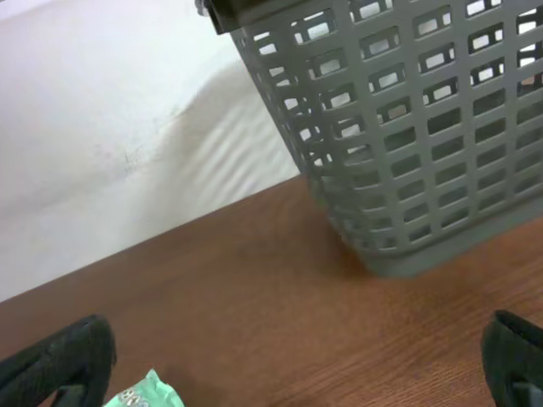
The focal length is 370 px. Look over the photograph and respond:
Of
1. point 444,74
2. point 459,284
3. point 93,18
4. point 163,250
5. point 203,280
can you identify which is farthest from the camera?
point 163,250

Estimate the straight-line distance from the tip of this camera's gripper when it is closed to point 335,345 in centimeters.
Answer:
23.1

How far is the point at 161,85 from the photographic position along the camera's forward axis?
0.548 m

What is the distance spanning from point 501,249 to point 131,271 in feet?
1.612

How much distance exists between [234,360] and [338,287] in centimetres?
11.8

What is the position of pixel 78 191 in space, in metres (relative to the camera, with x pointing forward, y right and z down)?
(0.597, -0.296, -0.018)

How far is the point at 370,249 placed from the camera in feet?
1.045

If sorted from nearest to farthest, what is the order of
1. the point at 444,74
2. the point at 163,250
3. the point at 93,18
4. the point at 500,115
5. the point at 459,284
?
1. the point at 444,74
2. the point at 500,115
3. the point at 459,284
4. the point at 93,18
5. the point at 163,250

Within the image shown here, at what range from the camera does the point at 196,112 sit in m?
0.568

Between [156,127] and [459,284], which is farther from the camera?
[156,127]

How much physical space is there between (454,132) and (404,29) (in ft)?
0.273

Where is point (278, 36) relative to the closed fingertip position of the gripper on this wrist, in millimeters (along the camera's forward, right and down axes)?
(126, -4, -134)

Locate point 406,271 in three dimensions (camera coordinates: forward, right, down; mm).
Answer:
(332, 126, 64)

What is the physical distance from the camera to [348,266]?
38.3 cm

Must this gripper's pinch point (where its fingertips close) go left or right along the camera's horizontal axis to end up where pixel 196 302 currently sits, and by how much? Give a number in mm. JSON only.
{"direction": "left", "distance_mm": 95}

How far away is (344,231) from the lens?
0.330m

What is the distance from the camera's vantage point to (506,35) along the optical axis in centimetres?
22.3

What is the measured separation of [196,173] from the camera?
1.987 feet

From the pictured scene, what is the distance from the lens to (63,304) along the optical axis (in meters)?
0.562

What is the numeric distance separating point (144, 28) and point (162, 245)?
0.318m

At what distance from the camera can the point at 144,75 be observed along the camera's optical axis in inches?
21.28

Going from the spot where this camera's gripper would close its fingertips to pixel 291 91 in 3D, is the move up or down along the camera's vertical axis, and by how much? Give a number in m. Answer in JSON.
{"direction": "up", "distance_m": 0.109}

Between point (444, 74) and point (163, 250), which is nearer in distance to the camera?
point (444, 74)

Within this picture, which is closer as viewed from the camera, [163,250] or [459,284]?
[459,284]

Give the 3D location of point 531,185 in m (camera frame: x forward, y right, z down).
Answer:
(0.302, 0.229, -0.016)

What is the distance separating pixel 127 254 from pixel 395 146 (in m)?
0.507

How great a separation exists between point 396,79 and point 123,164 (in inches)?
18.49
